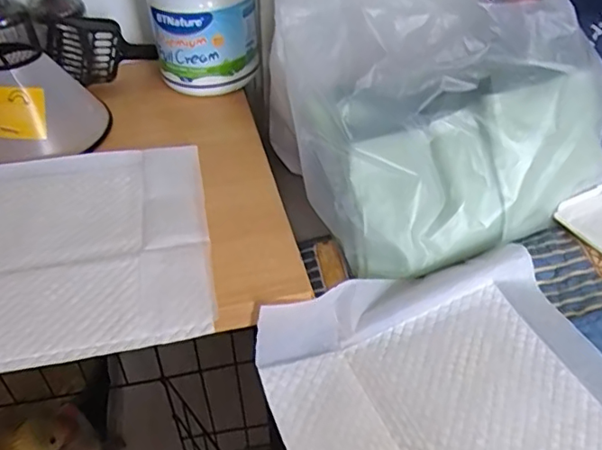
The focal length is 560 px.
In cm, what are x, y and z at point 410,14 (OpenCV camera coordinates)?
(10.3, -19.8, 52.8)

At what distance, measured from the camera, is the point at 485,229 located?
0.597m

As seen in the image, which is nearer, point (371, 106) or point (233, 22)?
point (371, 106)

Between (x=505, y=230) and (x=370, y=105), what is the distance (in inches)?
7.86

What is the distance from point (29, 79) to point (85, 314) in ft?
1.060

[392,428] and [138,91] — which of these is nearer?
[392,428]

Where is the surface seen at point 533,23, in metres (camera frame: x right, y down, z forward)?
(0.221, -0.193, 0.543)

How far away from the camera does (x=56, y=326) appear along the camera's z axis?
472 millimetres

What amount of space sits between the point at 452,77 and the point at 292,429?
0.369 m

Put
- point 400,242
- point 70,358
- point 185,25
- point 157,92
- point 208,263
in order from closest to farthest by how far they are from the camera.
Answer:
point 70,358, point 208,263, point 400,242, point 185,25, point 157,92

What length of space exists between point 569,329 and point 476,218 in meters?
0.133

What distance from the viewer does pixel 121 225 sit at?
56.6cm

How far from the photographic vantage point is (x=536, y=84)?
1.888ft

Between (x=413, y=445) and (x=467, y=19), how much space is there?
387mm

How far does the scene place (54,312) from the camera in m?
0.481

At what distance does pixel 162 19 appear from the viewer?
27.60 inches

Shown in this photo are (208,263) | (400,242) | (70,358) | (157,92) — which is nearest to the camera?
(70,358)

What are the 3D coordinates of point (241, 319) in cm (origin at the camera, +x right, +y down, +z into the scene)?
(-5.3, 8.4, 50.4)

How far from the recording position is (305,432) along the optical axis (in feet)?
1.586

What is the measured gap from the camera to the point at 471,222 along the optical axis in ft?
1.940

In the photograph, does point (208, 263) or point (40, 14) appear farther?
point (40, 14)

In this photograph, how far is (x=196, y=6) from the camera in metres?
0.705

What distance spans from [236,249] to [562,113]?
0.361m
